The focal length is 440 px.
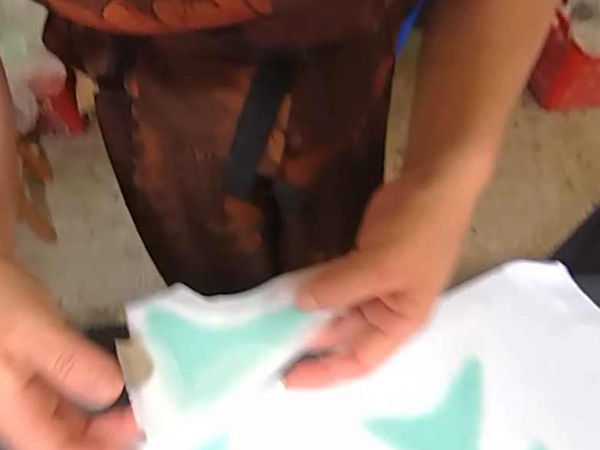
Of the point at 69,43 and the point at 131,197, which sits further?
the point at 131,197

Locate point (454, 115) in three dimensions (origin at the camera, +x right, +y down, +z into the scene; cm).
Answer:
(9.8, -6.9, 27.6)

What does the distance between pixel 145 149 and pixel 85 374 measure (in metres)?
0.30

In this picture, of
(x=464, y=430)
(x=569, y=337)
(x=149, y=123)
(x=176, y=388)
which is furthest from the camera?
(x=149, y=123)

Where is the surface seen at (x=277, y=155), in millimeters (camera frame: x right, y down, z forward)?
(-21, -68, 443)

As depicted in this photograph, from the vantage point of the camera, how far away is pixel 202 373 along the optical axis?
0.814 feet

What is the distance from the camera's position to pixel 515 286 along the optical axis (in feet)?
1.33

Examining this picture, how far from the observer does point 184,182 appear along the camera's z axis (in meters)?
0.49

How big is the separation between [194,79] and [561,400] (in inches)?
16.31

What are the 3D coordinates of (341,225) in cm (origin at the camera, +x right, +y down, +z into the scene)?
(6.0, 0.1, 62.3)

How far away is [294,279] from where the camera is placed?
281 mm

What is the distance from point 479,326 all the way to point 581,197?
59.36 inches

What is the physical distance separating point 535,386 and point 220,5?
0.37 meters

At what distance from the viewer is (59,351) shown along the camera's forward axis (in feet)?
0.73

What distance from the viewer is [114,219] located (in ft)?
4.76

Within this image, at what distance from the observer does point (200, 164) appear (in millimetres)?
475

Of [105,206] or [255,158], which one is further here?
[105,206]

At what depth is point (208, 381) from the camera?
0.24m

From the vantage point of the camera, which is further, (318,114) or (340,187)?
(340,187)

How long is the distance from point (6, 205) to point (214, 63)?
0.638 feet

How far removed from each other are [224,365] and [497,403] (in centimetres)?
23.9

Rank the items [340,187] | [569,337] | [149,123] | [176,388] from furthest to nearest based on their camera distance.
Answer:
[340,187], [149,123], [569,337], [176,388]

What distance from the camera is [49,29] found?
0.47 metres
